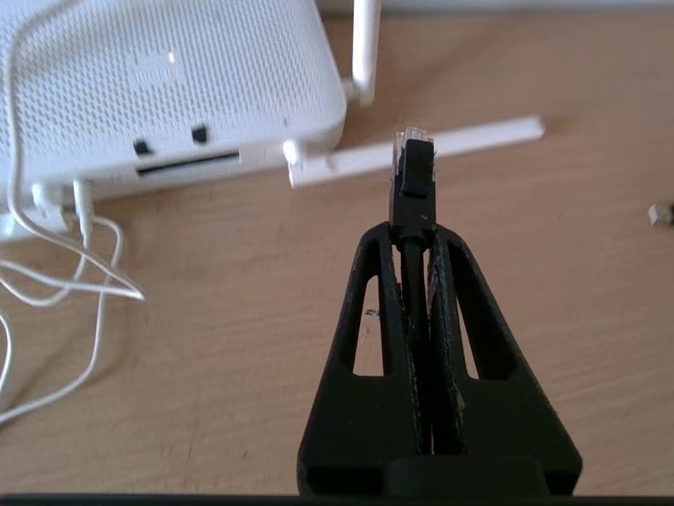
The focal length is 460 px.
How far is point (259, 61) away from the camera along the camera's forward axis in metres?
0.268

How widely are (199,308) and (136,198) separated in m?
0.075

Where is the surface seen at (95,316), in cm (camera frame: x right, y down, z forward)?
(-12.5, 3.3, 24.7)

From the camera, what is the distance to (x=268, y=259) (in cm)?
26.8

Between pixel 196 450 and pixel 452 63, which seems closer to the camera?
pixel 196 450

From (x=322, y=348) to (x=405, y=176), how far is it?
0.504ft

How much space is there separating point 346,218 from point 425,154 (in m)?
0.158

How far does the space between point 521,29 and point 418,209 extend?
0.305 meters

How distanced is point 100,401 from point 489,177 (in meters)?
0.257

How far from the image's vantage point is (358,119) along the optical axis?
0.992 ft

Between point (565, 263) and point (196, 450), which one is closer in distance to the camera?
point (196, 450)

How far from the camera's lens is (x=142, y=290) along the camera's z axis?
9.99 inches

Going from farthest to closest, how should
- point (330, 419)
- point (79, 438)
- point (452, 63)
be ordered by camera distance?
point (452, 63), point (79, 438), point (330, 419)

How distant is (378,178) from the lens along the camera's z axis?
0.944 feet

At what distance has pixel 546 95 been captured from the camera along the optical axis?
0.322 metres

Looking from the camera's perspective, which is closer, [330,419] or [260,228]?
[330,419]

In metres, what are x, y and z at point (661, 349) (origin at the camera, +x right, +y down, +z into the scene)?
(0.196, 0.058, 0.259)

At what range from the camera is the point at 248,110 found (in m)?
0.255

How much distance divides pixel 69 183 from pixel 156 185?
41mm

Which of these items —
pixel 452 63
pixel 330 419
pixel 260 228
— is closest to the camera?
pixel 330 419

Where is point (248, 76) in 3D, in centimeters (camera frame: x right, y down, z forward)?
(-5.0, -10.0, 26.3)

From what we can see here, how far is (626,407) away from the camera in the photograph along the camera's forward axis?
246mm

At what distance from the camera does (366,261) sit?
4.32 inches
